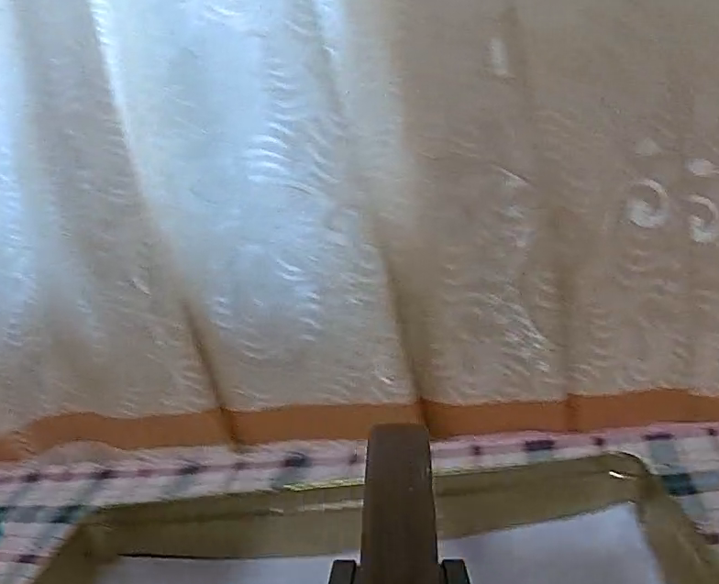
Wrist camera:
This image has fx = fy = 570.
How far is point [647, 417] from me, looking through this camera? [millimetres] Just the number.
349
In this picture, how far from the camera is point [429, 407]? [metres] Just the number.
0.39
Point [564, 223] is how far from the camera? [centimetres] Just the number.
33
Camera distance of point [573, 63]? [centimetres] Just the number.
30
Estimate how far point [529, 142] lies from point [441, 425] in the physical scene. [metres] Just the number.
0.20
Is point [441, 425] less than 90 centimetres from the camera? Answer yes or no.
yes
